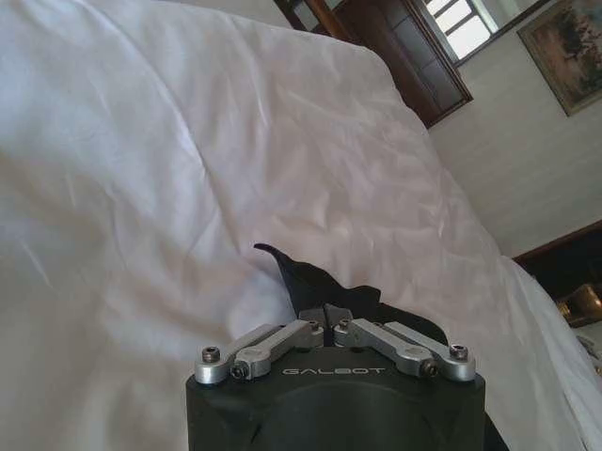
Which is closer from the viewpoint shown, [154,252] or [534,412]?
[154,252]

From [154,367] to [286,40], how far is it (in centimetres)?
49.3

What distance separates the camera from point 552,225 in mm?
3346

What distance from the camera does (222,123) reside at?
0.274 metres

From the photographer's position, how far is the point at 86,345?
162mm

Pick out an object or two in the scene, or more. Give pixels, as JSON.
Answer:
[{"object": "black sleeve cloth", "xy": [301, 276]}]

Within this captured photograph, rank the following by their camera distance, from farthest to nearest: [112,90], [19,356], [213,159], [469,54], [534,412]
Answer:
1. [469,54]
2. [534,412]
3. [213,159]
4. [112,90]
5. [19,356]

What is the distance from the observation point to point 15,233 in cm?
14.9

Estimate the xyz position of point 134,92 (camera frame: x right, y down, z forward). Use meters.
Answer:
(-0.098, -0.081, 0.214)

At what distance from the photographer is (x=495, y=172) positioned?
331.5cm

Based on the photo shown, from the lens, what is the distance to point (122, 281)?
190 millimetres

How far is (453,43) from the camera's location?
299.6 cm

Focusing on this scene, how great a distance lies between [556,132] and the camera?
3053 mm

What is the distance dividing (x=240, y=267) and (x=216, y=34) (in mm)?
209

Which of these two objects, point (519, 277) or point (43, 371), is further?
point (519, 277)

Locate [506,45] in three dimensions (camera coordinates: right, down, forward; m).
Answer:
(1.623, -1.475, 2.919)

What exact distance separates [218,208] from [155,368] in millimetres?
116

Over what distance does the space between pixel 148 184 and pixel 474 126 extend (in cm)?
350.9
